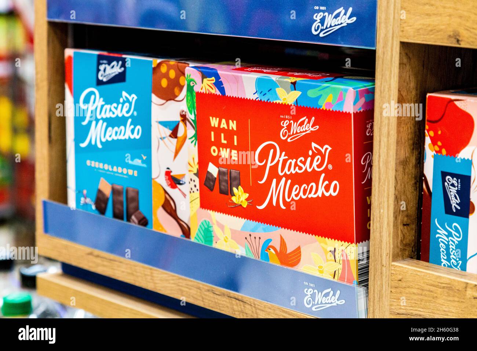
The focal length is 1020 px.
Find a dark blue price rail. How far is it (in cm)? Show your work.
Location: (207, 265)
Edge pixels: (45, 217), (365, 310)
Span in the image = √((365 − 45)² + (310 − 217)²) = 333 px
True span ≈ 35.0 cm
Distance from the camera = focal length × true span / span in the image = 1020 × 35.0 / 333 = 107.2 cm
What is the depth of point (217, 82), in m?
1.032
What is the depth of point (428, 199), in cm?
92.8
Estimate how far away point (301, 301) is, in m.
1.001
